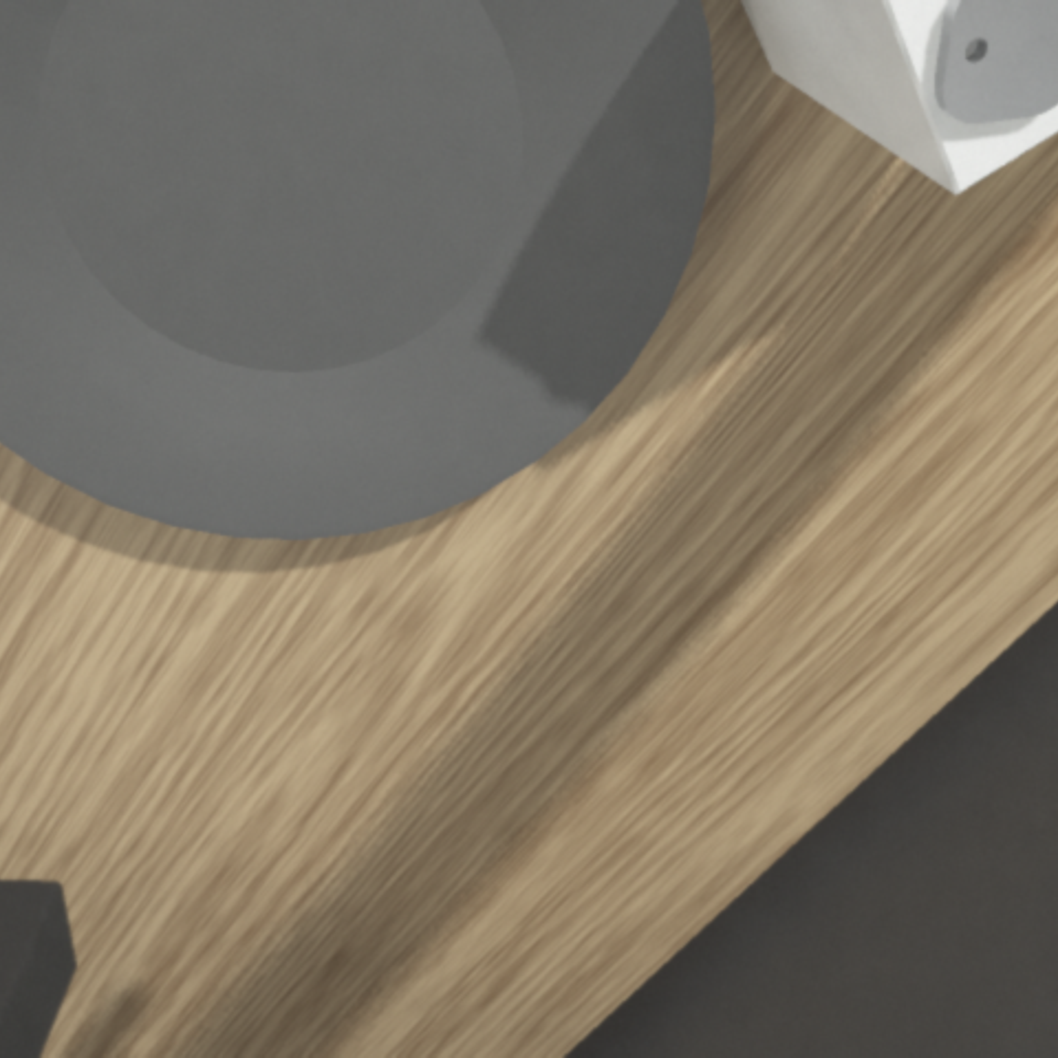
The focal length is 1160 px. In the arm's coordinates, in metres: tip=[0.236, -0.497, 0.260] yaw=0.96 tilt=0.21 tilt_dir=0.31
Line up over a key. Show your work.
Key: pixel (1043, 49)
Going straight down, the gripper lands at: (379, 183)
Error right in the picture ≈ 0.108 m
Error up in the picture ≈ 0.052 m
Picture right, in the arm's axes = (cos(yaw), sin(yaw)) = (cos(0.96), sin(0.96)) = (0.574, 0.819)
Picture up, in the arm's axes = (-sin(yaw), cos(yaw)) = (-0.819, 0.574)
Move = error right × picture right + error up × picture up = 0.108 × (0.574, 0.819) + 0.052 × (-0.819, 0.574) = (0.019, 0.118) m
Goal = tip + move = (0.236, -0.497) + (0.019, 0.118) = (0.255, -0.379) m
Length of the move = √(0.019² + 0.118²) = 0.120 m
Lined up before the move (within 0.02 m)? 0.120 ≥ 0.02, so no
